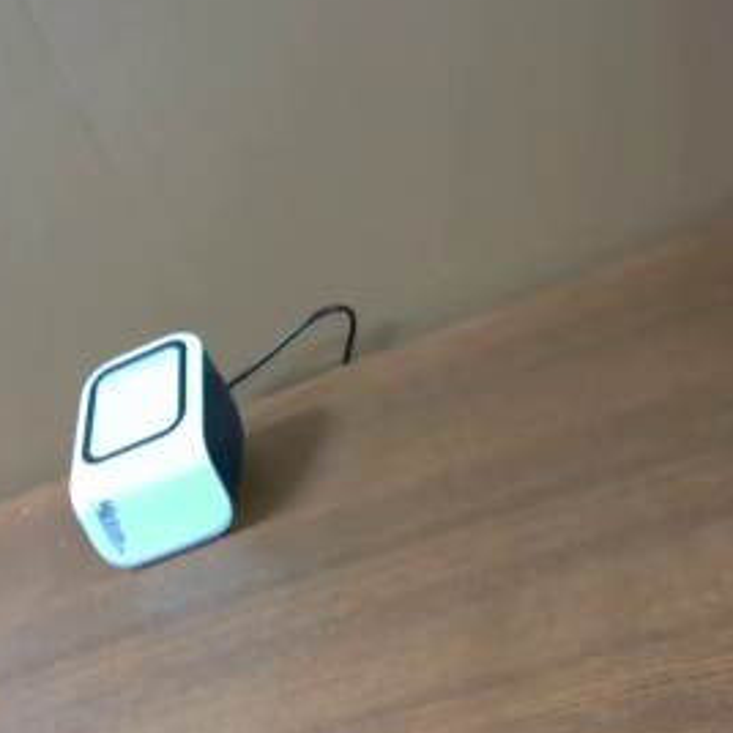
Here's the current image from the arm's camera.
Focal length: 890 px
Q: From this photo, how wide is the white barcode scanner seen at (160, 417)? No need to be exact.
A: 4 in
